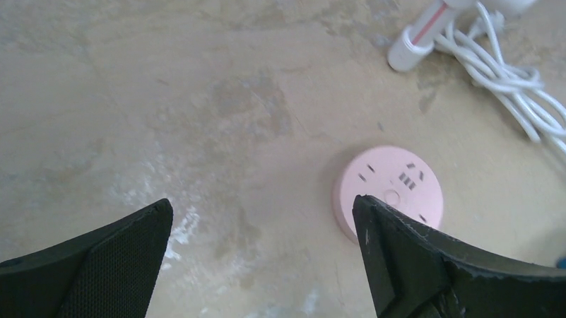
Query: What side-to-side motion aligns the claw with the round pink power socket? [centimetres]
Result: right 10.7cm
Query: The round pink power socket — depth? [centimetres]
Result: 28.8cm
